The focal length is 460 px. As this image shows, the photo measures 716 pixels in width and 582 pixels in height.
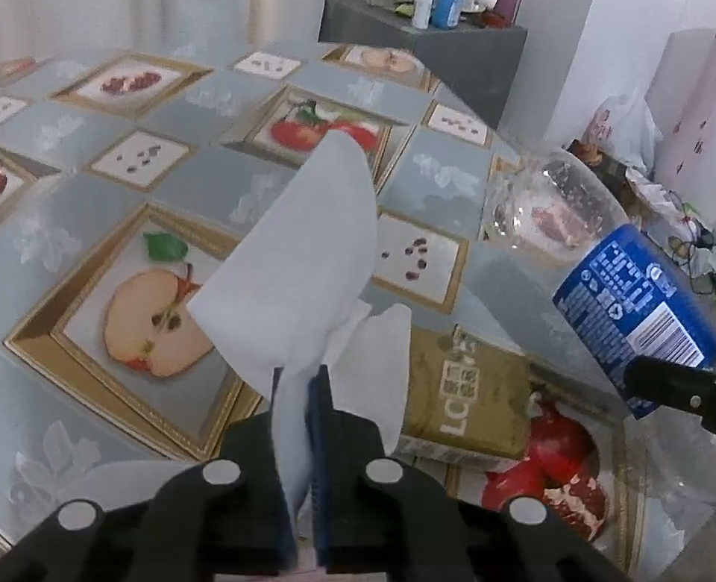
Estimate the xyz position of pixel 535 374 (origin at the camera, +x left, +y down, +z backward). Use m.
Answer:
(-0.098, 0.046, -0.237)

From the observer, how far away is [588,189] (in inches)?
8.25

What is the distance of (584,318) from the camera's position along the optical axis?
0.201 metres

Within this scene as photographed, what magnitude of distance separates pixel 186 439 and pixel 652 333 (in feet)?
0.685

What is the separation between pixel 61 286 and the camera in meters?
0.215

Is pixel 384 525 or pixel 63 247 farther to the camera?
pixel 63 247

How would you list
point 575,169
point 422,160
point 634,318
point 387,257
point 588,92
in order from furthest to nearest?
point 588,92 → point 422,160 → point 387,257 → point 575,169 → point 634,318

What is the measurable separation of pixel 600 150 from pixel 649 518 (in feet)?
4.708

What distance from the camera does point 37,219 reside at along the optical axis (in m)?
0.242

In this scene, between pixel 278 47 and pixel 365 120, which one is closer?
pixel 365 120

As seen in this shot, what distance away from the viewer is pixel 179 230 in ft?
0.851

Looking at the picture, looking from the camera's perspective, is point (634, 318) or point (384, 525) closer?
point (384, 525)

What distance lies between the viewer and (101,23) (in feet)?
2.644

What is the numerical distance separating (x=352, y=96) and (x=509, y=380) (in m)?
0.319

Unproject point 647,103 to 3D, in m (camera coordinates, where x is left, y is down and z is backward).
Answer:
(-1.108, -0.668, -1.359)

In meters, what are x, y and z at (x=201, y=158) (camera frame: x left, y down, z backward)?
(0.112, -0.096, -0.309)

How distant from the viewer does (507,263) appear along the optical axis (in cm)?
29.2

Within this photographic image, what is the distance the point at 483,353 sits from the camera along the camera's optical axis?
0.203 metres

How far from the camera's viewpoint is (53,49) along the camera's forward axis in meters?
0.787

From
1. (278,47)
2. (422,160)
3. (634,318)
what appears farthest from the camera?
(278,47)

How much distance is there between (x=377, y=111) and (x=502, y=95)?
105.0 cm

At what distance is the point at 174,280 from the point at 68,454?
0.362ft

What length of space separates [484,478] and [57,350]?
21.4 cm
